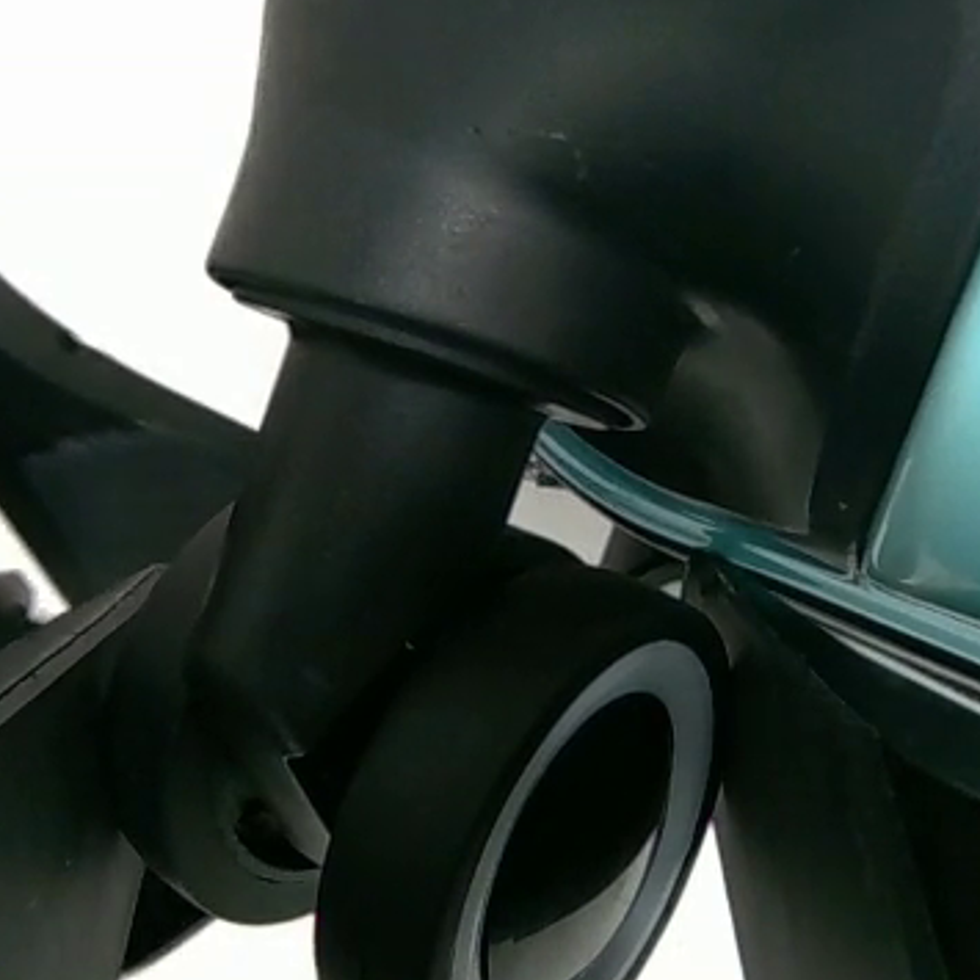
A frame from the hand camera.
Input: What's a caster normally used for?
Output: It's fitted under furniture or equipment so it can roll and swivel across the floor.
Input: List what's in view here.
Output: A black twin-wheel caster with a grey ring on one wheel, the black housing above it, a shiny teal part, and some dark blade-like pieces against a white background.
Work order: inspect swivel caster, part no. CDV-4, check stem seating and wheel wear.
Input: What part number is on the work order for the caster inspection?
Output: The part number is CDV-4.
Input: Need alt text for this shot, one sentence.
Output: Close-up of a black caster under a dark plastic housing, with a glossy teal part to the right and a bright white background.
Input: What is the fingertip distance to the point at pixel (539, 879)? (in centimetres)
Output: 5.0
